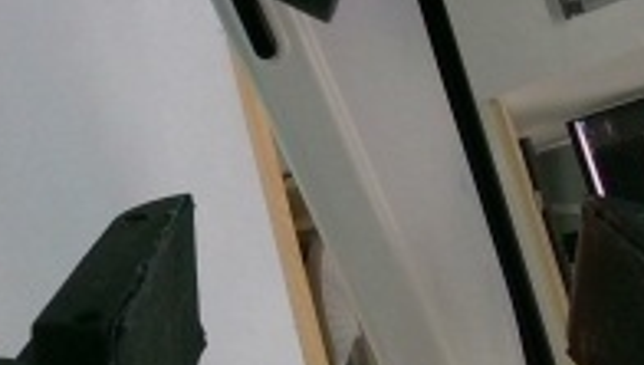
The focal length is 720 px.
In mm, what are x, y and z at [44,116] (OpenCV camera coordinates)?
(-113, -27, 291)

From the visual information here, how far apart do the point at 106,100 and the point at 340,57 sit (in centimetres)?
26.7

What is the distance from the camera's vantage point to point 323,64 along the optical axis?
3.29 inches

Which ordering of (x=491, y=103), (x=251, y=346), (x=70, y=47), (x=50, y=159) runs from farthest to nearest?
(x=491, y=103), (x=251, y=346), (x=70, y=47), (x=50, y=159)

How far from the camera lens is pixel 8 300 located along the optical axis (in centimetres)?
24.1

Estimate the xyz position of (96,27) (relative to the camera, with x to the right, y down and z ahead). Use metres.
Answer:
(-0.109, -0.075, 0.349)

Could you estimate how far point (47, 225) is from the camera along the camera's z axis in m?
0.27

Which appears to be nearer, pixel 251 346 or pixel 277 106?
pixel 277 106

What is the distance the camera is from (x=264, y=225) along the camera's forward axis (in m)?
0.46

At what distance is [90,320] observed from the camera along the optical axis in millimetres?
69

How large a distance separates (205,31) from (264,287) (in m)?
0.17

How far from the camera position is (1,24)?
28.5cm

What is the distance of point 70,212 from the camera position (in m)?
0.29

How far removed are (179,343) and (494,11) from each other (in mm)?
1447

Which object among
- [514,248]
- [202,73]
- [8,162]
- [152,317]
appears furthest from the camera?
[514,248]

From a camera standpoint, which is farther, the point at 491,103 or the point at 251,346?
the point at 491,103

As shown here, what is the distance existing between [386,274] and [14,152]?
21.7cm

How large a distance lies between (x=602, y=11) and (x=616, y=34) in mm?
53

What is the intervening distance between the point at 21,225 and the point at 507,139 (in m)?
1.27

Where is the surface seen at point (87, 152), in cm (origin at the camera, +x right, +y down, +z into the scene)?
(-10.1, -1.3, 30.9)

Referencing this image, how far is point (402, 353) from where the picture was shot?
3.66 inches

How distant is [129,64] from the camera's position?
369mm

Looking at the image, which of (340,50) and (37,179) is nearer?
(340,50)
